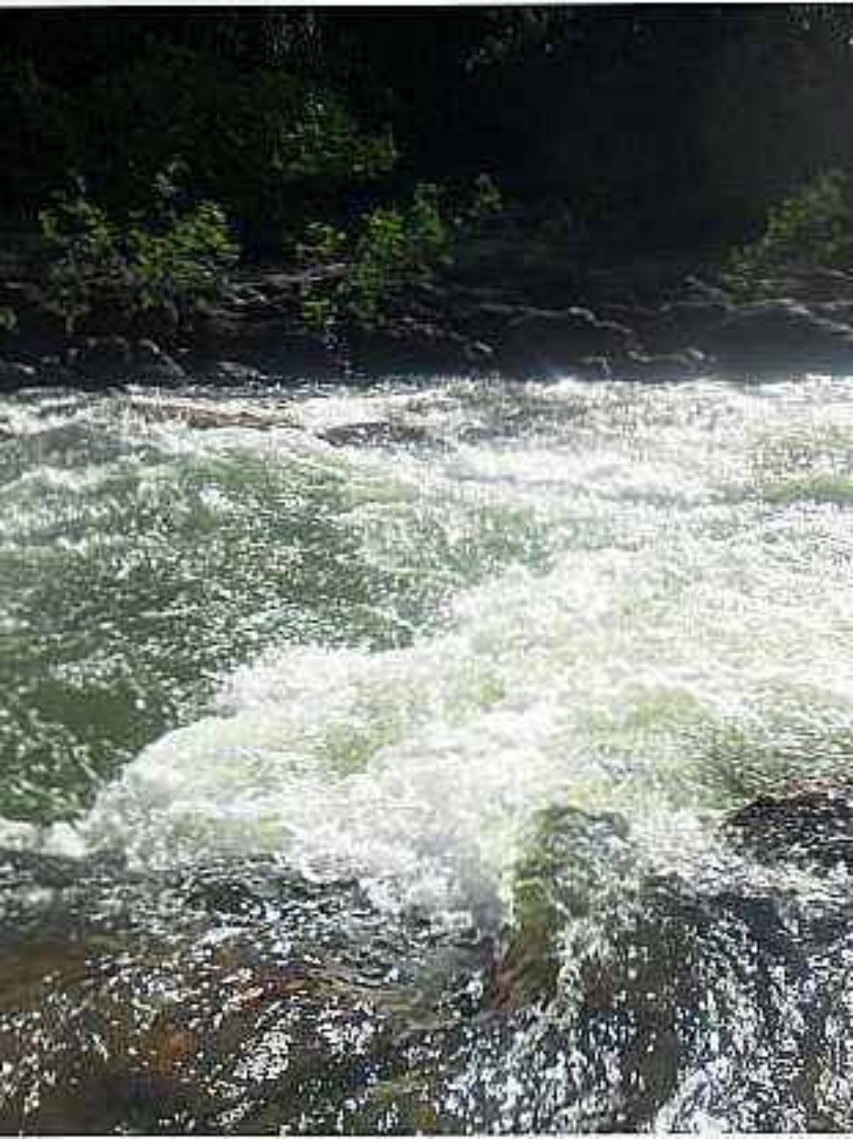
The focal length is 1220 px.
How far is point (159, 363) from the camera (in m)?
8.570
